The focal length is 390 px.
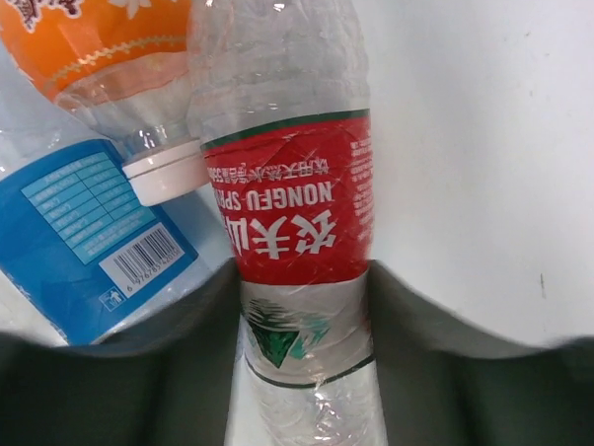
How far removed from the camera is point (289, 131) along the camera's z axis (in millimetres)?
114

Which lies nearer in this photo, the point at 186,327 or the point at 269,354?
the point at 186,327

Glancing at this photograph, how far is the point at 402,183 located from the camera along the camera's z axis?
17.5cm

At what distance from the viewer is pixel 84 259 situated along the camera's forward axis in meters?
0.145

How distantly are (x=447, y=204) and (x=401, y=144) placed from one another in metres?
0.035

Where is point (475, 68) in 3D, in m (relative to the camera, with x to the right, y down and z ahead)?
(0.074, -0.064, 0.156)

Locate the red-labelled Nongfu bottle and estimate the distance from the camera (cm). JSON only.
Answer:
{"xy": [289, 198], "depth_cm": 11.9}

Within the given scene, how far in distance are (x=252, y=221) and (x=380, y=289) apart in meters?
0.045

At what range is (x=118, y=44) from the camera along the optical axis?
0.124 metres

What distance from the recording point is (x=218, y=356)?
81 millimetres

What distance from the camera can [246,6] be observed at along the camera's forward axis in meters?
0.114

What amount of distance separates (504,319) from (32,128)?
0.734 ft

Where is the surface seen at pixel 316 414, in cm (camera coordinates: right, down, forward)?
(0.7, 7.0, 13.9)

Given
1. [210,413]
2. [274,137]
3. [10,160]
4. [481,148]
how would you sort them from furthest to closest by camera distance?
[481,148]
[10,160]
[274,137]
[210,413]

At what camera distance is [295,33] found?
0.114m

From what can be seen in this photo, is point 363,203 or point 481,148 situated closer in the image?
point 363,203

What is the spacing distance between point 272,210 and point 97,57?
76mm

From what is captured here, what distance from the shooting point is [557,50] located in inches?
5.90
